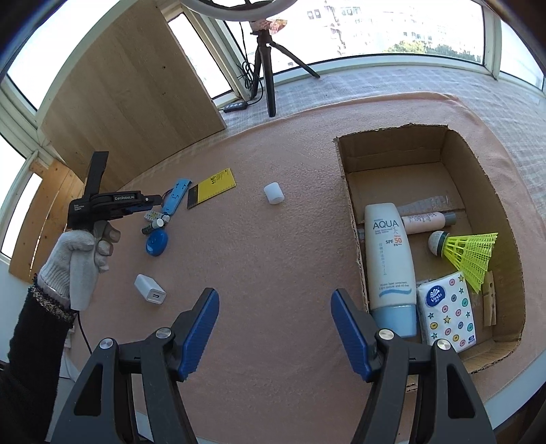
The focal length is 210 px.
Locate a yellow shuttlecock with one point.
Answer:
[468,253]

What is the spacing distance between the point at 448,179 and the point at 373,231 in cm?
15.0

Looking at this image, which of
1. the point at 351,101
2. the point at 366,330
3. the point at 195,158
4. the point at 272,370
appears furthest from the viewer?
the point at 195,158

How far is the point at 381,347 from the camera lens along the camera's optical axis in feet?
0.220

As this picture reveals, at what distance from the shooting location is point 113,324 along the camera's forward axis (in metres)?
0.311

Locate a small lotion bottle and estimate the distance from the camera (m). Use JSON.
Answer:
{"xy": [427, 220], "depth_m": 0.182}

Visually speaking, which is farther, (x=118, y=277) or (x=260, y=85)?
(x=260, y=85)

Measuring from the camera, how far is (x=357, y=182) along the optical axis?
0.814 feet

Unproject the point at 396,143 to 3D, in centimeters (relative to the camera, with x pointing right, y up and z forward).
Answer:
(15.0, 11.6, 21.0)

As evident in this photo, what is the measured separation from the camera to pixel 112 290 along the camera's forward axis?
1.149 feet

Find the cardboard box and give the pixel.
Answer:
(345, 157)

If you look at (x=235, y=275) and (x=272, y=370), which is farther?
(x=235, y=275)

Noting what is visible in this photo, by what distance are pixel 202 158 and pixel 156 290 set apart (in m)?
0.277

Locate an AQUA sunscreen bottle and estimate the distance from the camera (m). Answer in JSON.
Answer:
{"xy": [389, 260], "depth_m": 0.173}

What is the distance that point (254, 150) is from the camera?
13.84 inches

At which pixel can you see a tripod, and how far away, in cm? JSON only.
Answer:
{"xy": [268, 58], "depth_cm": 30.4}

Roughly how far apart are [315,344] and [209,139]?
1.476 feet

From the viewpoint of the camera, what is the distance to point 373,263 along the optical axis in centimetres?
18.1

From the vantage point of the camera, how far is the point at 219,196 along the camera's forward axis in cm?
33.2

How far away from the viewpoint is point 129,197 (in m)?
0.269

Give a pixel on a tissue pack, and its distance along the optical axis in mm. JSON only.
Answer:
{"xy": [447, 311], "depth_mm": 131}

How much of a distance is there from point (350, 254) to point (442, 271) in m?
0.110

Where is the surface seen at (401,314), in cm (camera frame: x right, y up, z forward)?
(10.9, -6.5, 14.8)
